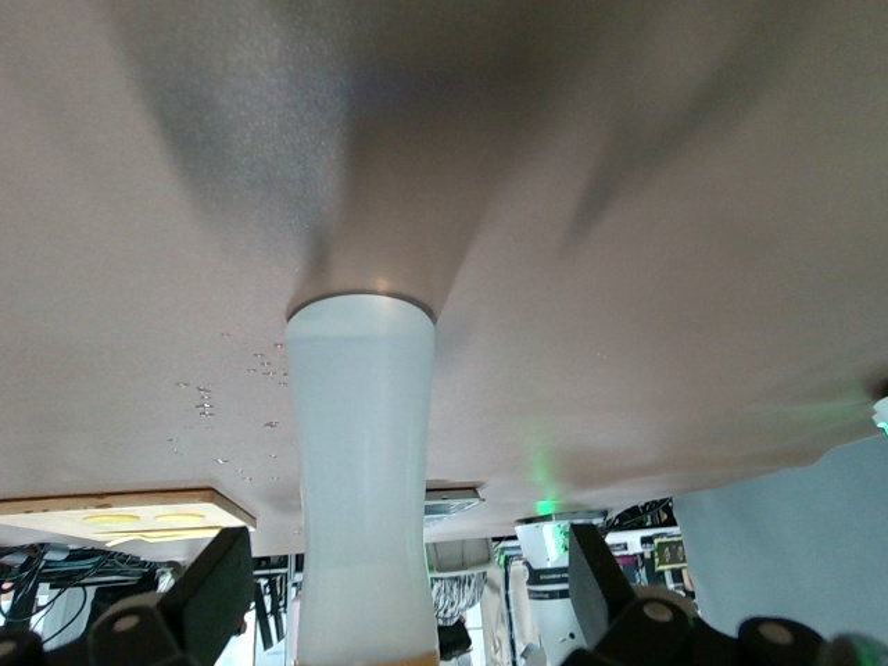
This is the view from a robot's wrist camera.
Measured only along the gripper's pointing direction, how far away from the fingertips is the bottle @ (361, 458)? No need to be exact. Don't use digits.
Six centimetres

